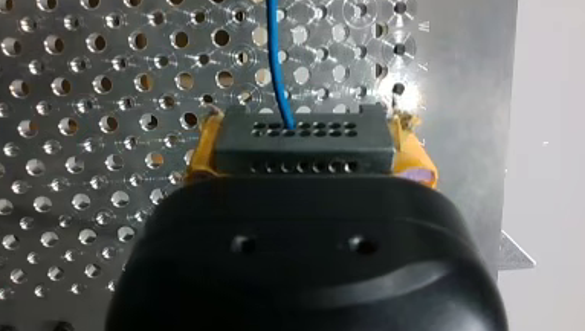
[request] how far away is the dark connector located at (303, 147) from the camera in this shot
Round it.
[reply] Its depth is about 0.11 m.
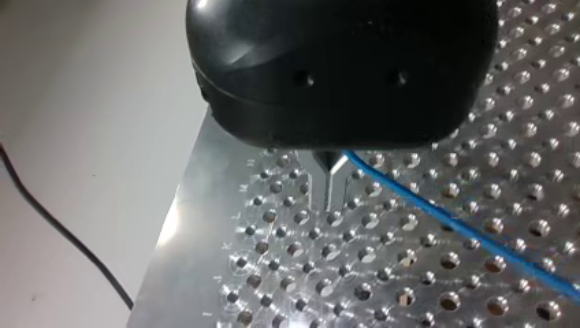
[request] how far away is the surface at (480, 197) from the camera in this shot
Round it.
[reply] Its depth is about 0.22 m.
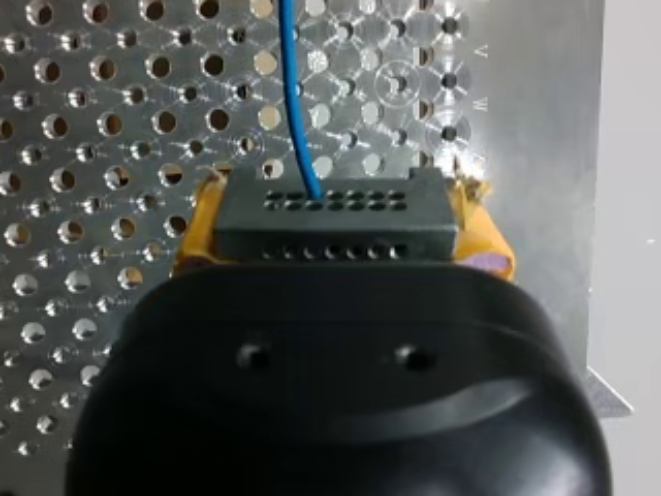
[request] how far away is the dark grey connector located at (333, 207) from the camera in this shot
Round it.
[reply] Its depth is about 0.11 m.
